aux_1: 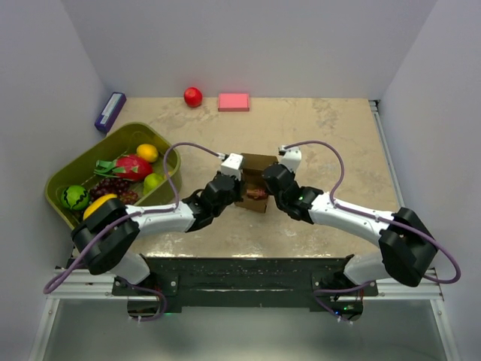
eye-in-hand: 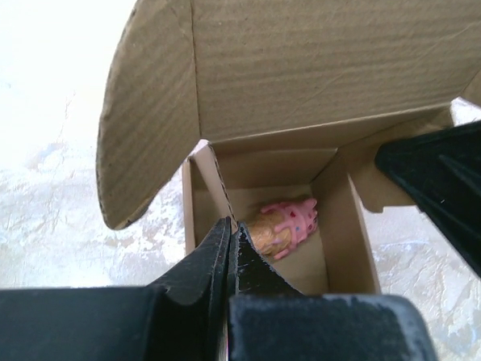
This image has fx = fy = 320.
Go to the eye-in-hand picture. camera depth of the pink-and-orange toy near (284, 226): 0.223 m
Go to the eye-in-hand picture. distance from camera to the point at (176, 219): 0.248 m
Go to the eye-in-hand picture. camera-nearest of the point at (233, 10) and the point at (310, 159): the point at (233, 10)
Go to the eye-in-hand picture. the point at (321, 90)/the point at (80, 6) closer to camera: the point at (321, 90)
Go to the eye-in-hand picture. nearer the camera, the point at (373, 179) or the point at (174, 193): the point at (373, 179)
